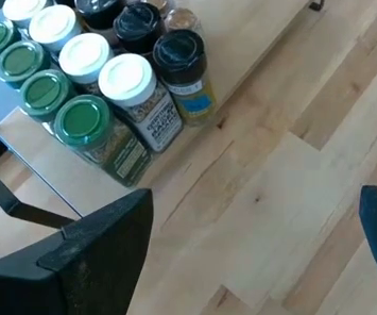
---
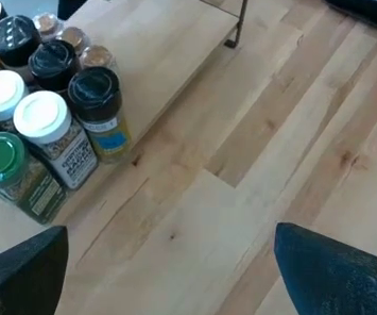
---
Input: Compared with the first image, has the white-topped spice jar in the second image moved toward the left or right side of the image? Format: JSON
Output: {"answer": "left"}
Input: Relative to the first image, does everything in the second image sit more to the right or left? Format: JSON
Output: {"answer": "left"}
